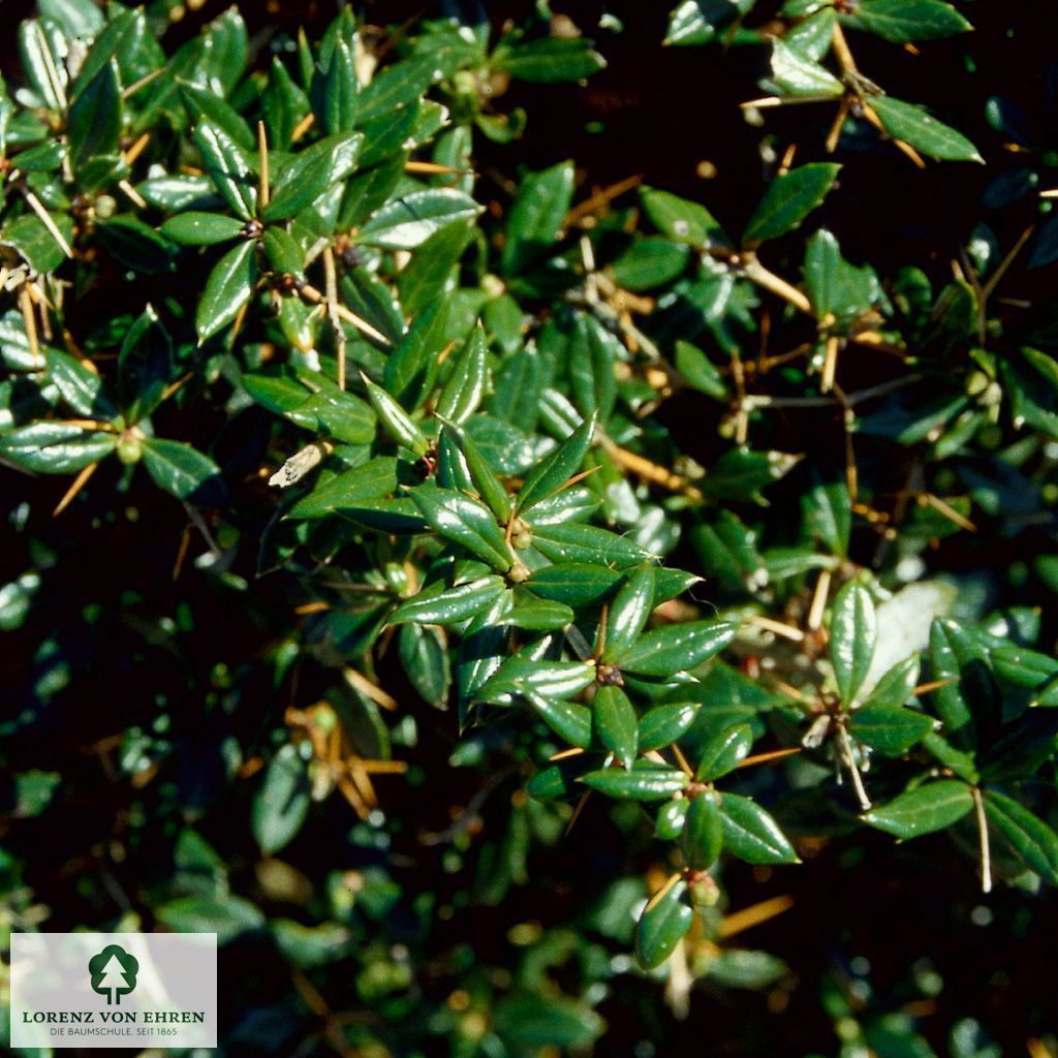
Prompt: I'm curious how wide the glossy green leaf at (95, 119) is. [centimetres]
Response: About 1.0 centimeters.

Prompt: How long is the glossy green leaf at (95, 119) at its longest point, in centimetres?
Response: Estimated 2.4 centimeters.

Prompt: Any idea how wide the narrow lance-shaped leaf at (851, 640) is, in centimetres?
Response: About 0.8 centimeters, judging by the image.

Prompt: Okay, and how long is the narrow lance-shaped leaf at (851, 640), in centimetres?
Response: 2.3 centimeters.

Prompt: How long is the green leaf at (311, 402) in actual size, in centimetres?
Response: It comes to about 2.4 centimeters.

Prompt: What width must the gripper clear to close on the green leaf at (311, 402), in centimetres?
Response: 0.9 centimeters

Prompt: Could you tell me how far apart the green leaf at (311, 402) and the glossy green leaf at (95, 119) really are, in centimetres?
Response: I get 7.4 centimeters.

